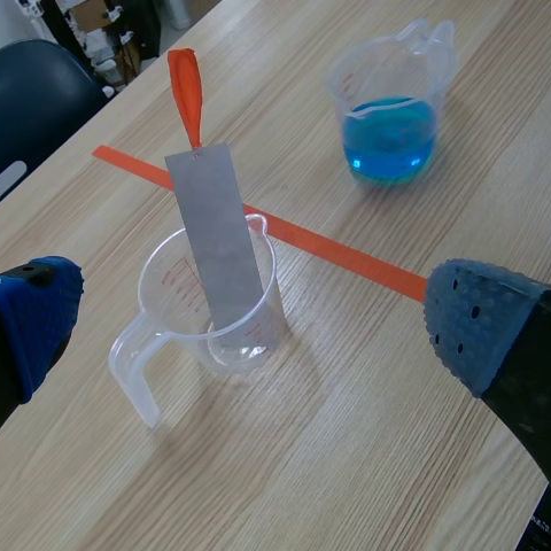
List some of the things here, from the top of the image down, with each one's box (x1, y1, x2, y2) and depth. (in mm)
clear plastic measuring cup: [328, 20, 457, 180], 403 mm
gray metal strip: [165, 145, 263, 329], 292 mm
orange tape strip: [93, 146, 427, 302], 337 mm
clear plastic measuring cup: [109, 215, 288, 427], 329 mm

